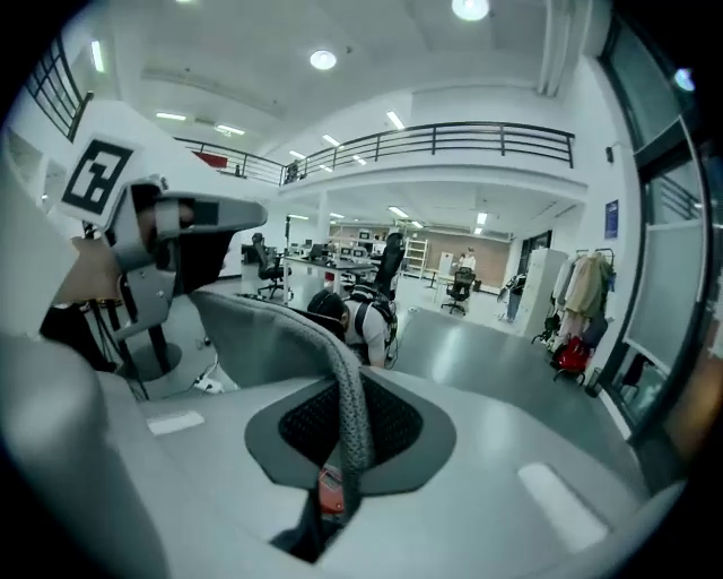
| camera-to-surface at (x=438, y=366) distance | 1.5 m. |
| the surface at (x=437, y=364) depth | 1.5 m. |
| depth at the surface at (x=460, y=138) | 2.2 m. |
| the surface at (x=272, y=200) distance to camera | 5.2 m. |
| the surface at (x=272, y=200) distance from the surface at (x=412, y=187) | 4.7 m. |
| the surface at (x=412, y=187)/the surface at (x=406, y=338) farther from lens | The surface at (x=412, y=187). |
